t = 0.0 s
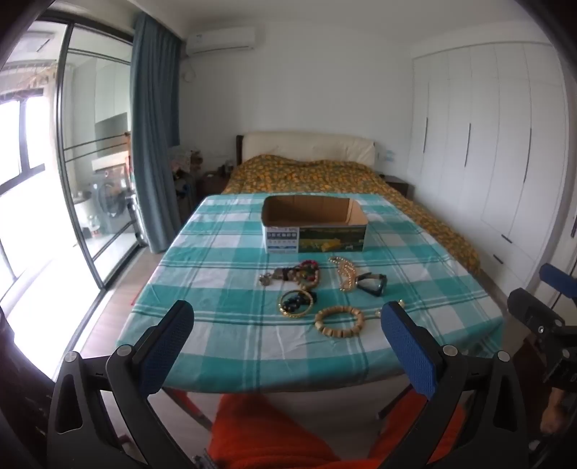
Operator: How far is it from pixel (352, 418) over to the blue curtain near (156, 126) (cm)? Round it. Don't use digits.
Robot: Two hundred thirty-six centimetres
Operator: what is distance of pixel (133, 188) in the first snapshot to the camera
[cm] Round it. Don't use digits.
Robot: One hundred fifty-three centimetres
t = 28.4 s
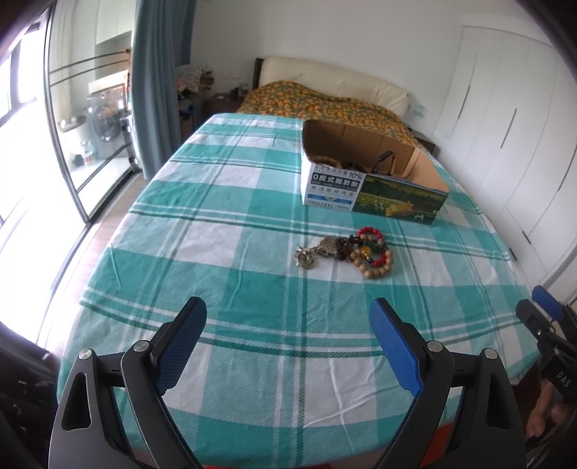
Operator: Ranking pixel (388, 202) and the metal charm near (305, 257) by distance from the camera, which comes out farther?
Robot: Pixel (388, 202)
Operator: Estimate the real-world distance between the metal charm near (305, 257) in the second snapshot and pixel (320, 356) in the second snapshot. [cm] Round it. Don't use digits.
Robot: Twelve centimetres
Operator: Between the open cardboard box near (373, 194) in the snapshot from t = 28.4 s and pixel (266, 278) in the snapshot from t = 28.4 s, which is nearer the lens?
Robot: Pixel (266, 278) in the snapshot from t = 28.4 s
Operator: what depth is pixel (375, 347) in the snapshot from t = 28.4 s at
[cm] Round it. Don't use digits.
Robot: Twenty centimetres
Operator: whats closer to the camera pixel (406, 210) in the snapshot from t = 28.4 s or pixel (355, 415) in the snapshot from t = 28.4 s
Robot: Pixel (355, 415) in the snapshot from t = 28.4 s
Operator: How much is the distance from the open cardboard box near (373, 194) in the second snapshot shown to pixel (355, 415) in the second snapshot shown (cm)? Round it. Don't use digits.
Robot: Twenty-nine centimetres
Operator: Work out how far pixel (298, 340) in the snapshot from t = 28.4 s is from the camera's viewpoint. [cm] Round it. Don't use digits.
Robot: Twenty centimetres
